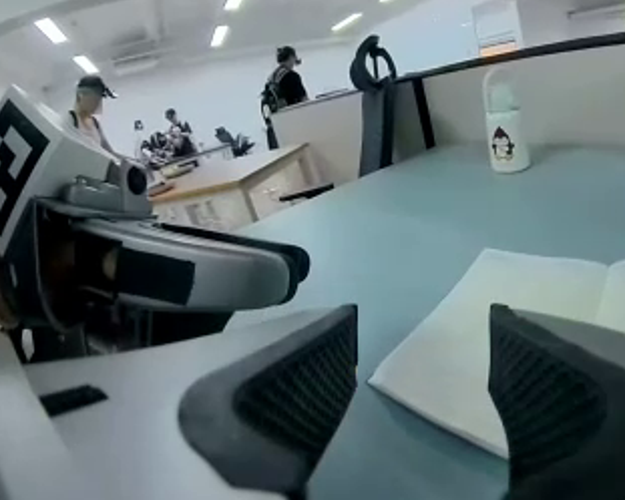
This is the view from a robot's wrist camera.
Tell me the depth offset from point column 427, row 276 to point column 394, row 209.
Roughly 0.200 m.
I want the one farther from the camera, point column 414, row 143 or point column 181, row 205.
Point column 181, row 205.
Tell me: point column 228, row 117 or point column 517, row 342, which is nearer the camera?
Point column 517, row 342.
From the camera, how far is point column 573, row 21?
Roughly 2.951 m.
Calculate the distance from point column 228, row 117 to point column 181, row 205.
Roughly 4.227 m.
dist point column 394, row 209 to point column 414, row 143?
Roughly 0.603 m.
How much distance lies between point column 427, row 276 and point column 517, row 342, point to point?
Roughly 0.282 m.
